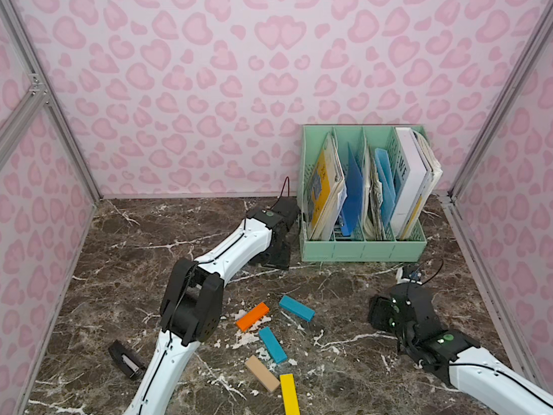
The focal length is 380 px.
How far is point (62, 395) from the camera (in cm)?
84.5
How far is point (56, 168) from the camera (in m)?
1.064
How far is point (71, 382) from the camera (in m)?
0.864
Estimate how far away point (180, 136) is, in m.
1.105
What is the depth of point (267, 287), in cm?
101.8
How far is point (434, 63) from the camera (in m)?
0.943
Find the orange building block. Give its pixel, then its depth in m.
(253, 316), 0.960 m
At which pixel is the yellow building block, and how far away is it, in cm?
(291, 402), 82.0 cm
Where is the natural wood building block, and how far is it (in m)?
(267, 379), 0.856 m
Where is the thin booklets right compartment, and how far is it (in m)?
(431, 156), 0.951 m
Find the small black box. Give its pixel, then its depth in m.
(128, 360), 0.877 m
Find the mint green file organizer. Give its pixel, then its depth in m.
(368, 183), 0.934 m
